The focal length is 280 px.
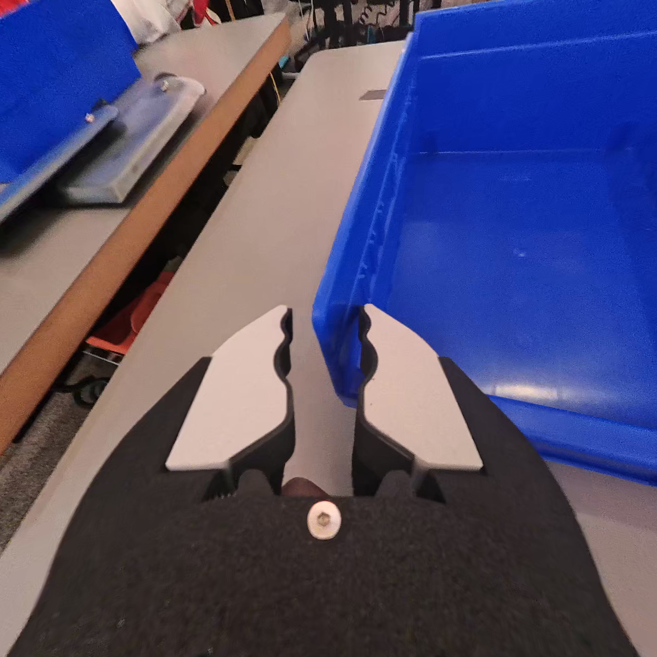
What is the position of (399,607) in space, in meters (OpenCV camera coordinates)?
(0.010, 0.040, 0.040)

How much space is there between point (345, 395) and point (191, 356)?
145 millimetres

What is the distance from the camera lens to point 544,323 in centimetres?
18.4

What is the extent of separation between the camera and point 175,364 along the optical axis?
0.223 meters

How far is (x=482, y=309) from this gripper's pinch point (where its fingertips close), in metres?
0.123

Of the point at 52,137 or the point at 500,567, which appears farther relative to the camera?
the point at 52,137

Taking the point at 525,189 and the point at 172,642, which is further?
the point at 525,189

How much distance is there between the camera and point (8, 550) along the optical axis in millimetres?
178

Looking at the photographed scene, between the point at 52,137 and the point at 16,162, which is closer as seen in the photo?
the point at 16,162

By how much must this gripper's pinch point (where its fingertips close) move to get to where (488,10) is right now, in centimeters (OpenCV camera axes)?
(11.8, -22.4, 5.9)

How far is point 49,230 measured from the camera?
264mm

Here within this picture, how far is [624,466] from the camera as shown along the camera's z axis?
0.104 meters

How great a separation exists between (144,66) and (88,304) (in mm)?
475

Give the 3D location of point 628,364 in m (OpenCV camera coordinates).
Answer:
(0.177, 0.022, 0.163)

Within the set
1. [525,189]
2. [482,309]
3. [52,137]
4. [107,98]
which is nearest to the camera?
[482,309]

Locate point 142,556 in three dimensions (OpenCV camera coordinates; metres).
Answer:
(-0.030, 0.037, 0.045)

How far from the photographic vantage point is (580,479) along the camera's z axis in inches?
5.66

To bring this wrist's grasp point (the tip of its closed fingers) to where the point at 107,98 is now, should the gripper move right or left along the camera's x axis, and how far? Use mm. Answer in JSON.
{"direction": "left", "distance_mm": 310}

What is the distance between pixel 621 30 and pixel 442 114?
117 millimetres

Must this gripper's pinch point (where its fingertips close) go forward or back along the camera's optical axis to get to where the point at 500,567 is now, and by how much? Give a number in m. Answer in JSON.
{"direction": "back", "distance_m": 0.100}

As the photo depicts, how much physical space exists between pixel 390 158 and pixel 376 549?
0.200 metres

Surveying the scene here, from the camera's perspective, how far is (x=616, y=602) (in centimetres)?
12.2

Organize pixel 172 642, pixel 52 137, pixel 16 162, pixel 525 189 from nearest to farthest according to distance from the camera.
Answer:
pixel 172 642 < pixel 525 189 < pixel 16 162 < pixel 52 137

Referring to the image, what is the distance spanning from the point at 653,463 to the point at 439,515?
0.105 m

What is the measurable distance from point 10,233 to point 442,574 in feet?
1.406

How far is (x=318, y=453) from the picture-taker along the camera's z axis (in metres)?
0.173

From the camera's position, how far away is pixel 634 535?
0.428 feet
